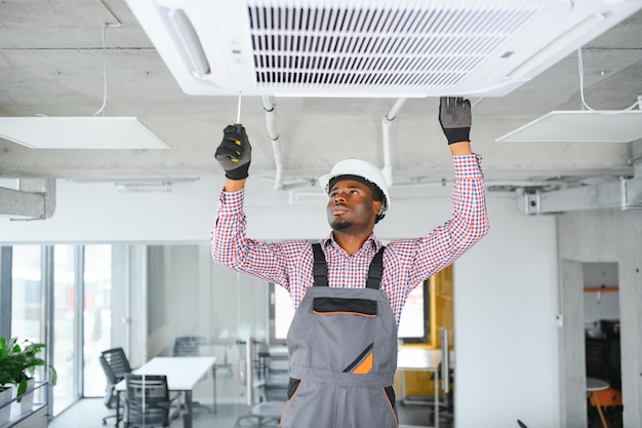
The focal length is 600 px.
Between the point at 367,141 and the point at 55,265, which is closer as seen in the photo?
the point at 367,141

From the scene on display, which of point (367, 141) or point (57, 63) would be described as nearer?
point (57, 63)

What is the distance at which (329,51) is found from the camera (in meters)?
0.97

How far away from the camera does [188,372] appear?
6.00 metres

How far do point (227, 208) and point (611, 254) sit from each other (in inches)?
174

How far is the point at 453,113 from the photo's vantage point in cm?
147

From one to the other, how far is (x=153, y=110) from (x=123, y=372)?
3.27m

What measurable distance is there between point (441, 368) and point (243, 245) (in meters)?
5.24

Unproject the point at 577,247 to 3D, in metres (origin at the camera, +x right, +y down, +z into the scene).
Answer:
(2.45, 0.32, 5.70)

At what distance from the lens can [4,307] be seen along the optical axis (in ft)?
19.8

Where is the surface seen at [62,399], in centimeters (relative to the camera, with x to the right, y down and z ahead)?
(-282, 202, 650)

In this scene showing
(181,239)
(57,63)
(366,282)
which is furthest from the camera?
(181,239)

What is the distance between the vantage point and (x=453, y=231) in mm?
1663

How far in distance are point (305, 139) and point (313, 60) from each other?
10.8 ft

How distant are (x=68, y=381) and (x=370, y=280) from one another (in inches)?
236

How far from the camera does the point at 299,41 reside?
0.93 meters

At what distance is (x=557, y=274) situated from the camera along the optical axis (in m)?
6.21

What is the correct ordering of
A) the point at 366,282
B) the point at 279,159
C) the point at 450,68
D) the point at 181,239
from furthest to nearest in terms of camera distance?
the point at 181,239 → the point at 279,159 → the point at 366,282 → the point at 450,68

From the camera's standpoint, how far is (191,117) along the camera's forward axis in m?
4.27

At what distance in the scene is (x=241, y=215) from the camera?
158 cm

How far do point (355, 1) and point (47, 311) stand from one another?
651 centimetres

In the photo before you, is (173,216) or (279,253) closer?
(279,253)

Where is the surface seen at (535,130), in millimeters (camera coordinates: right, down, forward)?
(937, -362, 2605)
